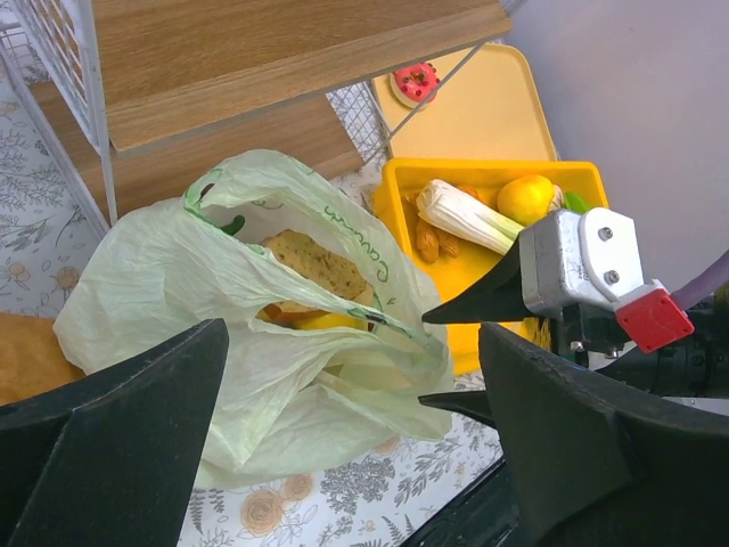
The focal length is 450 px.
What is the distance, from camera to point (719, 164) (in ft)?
1.957

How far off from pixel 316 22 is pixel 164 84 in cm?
9.6

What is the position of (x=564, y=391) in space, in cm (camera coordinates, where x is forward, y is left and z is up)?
(8.9, -4.2, -2.3)

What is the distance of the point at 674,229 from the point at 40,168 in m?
0.816

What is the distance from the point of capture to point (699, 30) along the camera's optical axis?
1.837 ft

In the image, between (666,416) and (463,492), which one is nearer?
(666,416)

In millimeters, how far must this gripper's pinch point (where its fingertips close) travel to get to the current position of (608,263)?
119

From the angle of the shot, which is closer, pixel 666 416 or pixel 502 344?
pixel 666 416

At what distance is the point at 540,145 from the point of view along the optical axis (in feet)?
2.300

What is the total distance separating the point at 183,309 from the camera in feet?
0.889

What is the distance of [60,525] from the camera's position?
6.9 cm

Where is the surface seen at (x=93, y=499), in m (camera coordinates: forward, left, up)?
(0.075, 0.044, -0.037)

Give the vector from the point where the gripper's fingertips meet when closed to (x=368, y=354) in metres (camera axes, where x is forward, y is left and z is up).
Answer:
(0.222, -0.012, -0.046)

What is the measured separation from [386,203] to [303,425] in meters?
0.255

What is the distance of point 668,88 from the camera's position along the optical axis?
0.608 m

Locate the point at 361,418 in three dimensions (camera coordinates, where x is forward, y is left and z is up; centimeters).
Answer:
(39.2, -0.5, -12.4)

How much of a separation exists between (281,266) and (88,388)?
170 millimetres

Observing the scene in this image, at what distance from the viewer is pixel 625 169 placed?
0.691 meters

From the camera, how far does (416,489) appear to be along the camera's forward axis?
0.491 meters

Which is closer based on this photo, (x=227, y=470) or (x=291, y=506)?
(x=227, y=470)

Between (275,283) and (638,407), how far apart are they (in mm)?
204

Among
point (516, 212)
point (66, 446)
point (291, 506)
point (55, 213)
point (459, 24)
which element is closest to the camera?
point (66, 446)

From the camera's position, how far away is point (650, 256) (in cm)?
71.2

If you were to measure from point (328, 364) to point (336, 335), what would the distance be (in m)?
0.097

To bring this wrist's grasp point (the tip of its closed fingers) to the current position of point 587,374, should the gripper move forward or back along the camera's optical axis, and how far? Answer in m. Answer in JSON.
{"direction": "back", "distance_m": 0.053}

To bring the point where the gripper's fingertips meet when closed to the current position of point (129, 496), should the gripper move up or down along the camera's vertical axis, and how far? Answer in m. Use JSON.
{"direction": "down", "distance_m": 0.025}

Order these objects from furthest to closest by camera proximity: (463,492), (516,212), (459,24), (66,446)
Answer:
(516,212) > (463,492) > (459,24) > (66,446)
